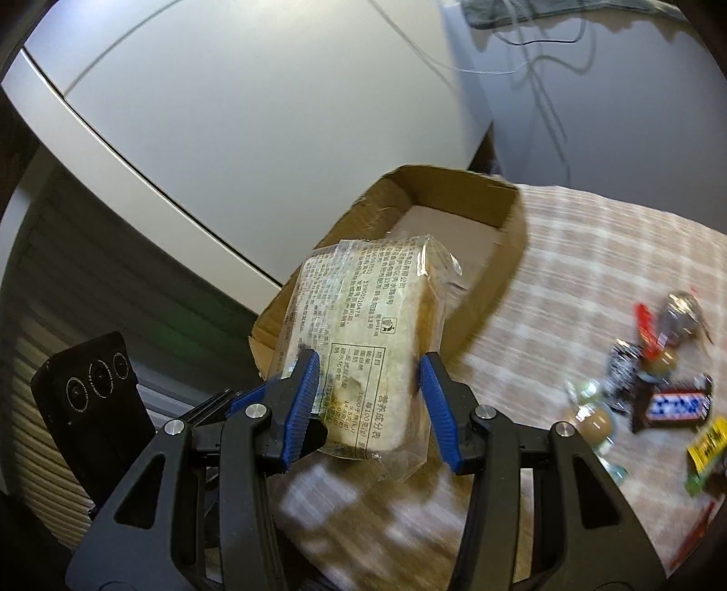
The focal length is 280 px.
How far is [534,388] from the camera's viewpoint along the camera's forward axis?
170mm

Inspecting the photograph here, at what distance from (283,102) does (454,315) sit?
0.895 feet

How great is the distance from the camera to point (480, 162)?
0.659 meters

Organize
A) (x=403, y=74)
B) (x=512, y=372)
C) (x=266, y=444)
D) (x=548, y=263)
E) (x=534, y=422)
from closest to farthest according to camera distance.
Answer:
1. (x=266, y=444)
2. (x=534, y=422)
3. (x=512, y=372)
4. (x=548, y=263)
5. (x=403, y=74)

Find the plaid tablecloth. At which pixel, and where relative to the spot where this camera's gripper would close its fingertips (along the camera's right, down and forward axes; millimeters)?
(591,273), offset (191, -48, 53)

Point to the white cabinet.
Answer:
(255, 118)

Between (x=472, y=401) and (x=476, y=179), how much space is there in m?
0.211

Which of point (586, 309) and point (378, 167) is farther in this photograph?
point (378, 167)

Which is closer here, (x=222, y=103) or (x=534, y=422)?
(x=534, y=422)

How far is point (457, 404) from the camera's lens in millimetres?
76

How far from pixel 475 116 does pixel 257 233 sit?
0.546m

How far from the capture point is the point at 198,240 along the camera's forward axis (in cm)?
22.1

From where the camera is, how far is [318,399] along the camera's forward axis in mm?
121

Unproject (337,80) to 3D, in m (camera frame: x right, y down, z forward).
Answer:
(-0.036, -0.258, 0.279)

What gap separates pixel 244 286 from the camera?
0.264m

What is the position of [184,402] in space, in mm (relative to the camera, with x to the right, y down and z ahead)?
(-293, 187, 351)

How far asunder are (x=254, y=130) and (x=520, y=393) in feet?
1.102

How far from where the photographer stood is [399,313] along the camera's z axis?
11.2cm

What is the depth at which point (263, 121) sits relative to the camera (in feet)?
0.782

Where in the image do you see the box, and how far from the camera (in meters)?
(459,218), 0.290 meters
